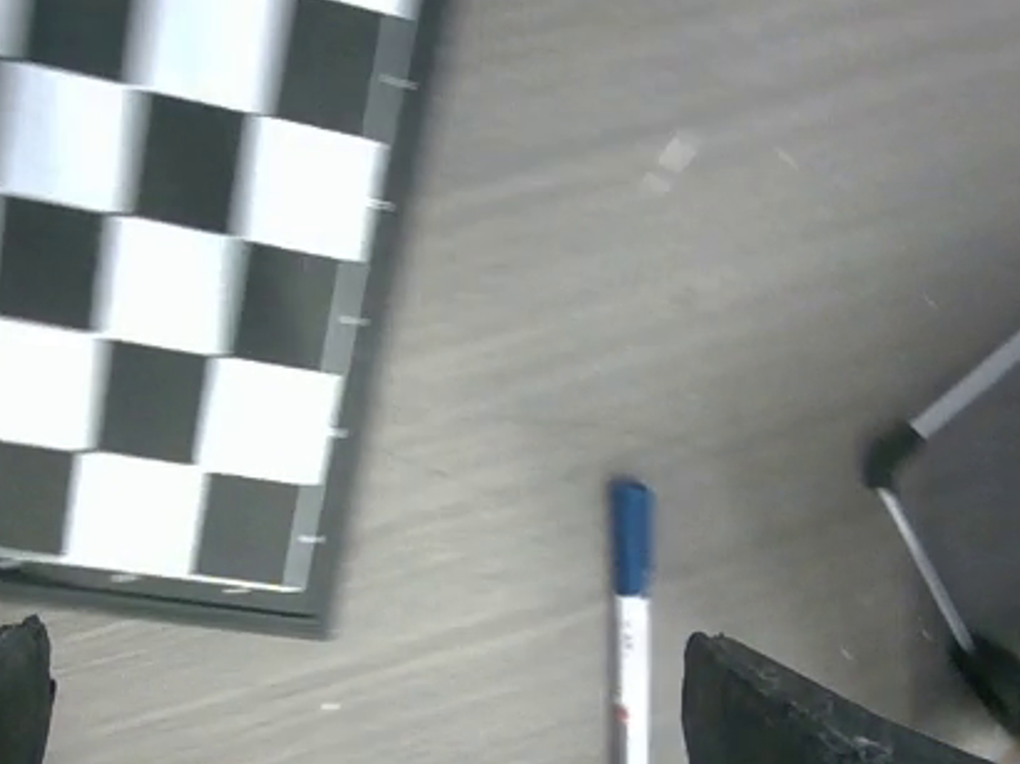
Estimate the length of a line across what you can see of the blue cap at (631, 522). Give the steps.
True size ≈ 4.3 cm
Opposite edges: (631, 479), (631, 596)
Size in the image = 596 − 479 = 117 px
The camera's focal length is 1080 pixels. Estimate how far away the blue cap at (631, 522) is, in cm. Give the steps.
Distance = focal length × true size ÷ size in the image = 1080 × 4.3 ÷ 117 = 39.7 cm
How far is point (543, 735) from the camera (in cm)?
40.7
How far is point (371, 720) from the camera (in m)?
0.393
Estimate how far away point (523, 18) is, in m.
0.338
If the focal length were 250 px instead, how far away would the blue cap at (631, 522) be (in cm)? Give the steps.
Distance = focal length × true size ÷ size in the image = 250 × 4.3 ÷ 117 = 9.2 cm
